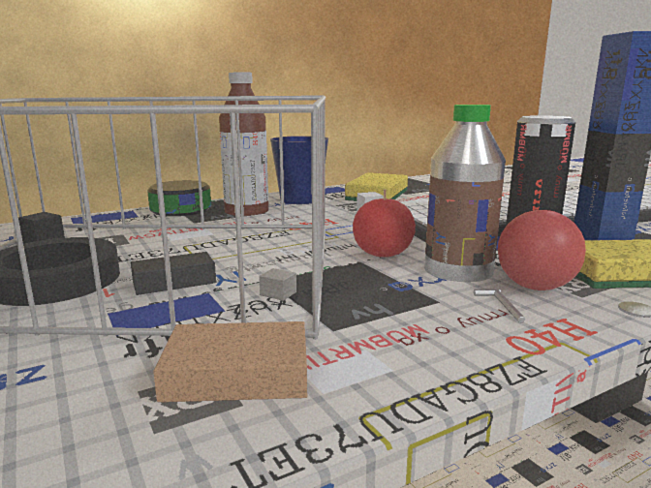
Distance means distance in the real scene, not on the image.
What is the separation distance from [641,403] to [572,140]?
1524mm

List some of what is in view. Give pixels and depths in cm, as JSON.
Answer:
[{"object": "box", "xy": [232, 362], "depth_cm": 27.5}, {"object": "bottle", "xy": [248, 151], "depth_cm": 64.9}, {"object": "sponge", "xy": [636, 264], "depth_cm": 42.7}]

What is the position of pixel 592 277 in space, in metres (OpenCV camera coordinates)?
(0.225, 0.028, 0.432)

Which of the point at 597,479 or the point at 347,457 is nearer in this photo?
the point at 347,457

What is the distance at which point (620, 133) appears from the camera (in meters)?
0.465

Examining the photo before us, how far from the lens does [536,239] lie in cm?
39.7

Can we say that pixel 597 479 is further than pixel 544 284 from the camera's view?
Yes

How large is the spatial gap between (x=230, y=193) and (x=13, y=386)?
41.3 centimetres

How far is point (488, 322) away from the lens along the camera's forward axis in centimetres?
37.1

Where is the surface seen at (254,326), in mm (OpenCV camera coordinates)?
(-45, 52, 317)

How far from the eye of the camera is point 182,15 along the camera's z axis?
2.834ft

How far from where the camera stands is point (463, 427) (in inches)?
10.60

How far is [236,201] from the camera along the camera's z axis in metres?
0.317

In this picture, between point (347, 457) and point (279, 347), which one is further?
point (279, 347)

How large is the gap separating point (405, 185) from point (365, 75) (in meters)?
0.379

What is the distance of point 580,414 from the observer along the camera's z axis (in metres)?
1.595

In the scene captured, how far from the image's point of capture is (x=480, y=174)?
41.8 centimetres

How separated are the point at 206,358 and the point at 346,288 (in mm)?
177
